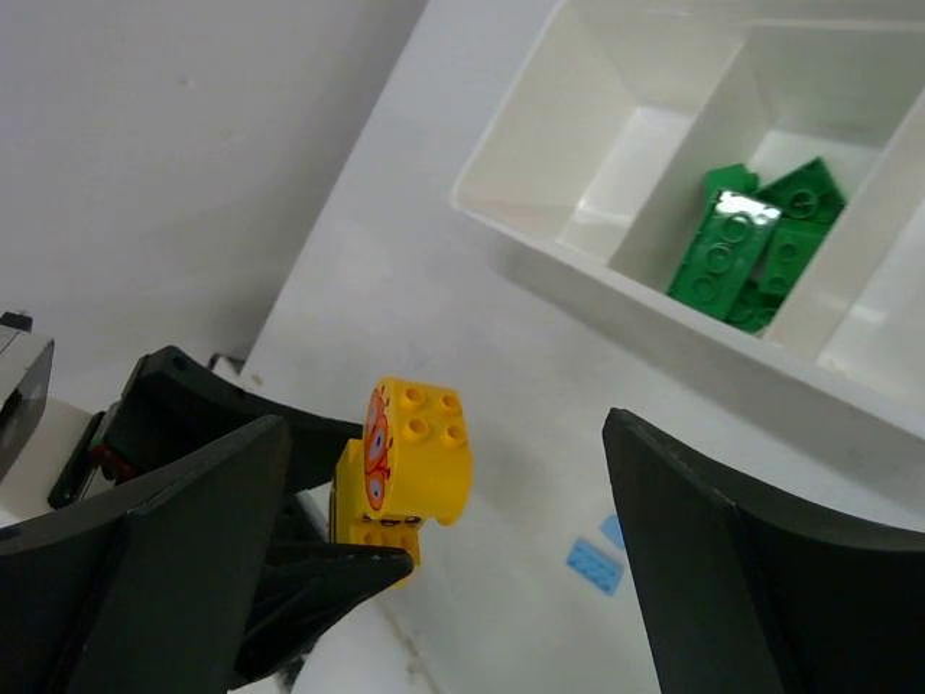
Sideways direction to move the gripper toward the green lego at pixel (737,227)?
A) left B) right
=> B
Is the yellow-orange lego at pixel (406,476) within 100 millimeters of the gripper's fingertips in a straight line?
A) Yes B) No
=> A
